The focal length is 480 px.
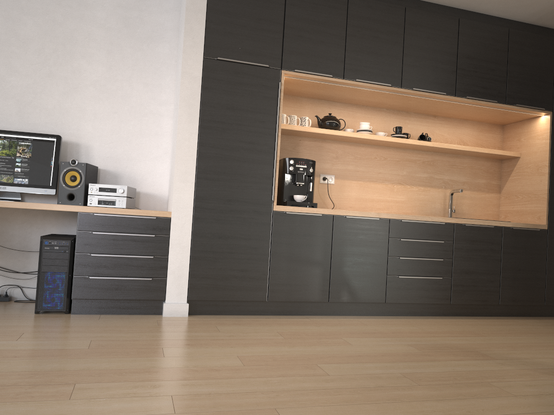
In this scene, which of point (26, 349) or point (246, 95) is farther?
point (246, 95)

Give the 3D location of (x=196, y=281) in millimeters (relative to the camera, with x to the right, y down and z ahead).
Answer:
(-588, 537, 3490)

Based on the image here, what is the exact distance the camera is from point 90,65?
12.7 feet

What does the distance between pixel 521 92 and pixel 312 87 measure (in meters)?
1.93

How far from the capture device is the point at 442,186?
4.78 meters

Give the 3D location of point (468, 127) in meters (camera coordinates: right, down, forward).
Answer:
(1.95, -0.81, 4.87)

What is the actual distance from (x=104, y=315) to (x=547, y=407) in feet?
8.77

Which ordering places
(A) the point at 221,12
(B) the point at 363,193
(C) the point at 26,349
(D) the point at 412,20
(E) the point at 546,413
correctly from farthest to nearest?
(B) the point at 363,193
(D) the point at 412,20
(A) the point at 221,12
(C) the point at 26,349
(E) the point at 546,413

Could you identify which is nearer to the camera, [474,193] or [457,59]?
[457,59]

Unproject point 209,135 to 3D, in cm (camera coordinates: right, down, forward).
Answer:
(-50, -53, 353)

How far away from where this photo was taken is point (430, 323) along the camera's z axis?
3.76 m

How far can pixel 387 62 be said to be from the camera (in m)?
3.96

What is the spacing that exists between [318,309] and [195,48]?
2206mm

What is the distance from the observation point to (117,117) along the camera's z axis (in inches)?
155

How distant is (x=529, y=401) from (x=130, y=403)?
5.51 ft

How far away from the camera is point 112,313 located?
3367mm

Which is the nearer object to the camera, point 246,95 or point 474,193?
point 246,95

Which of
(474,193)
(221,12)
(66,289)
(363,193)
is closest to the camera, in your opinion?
(66,289)

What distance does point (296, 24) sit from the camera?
3742mm

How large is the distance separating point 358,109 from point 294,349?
102 inches

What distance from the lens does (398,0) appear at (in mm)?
4056

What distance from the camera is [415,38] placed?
159 inches

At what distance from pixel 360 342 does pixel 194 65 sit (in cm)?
225
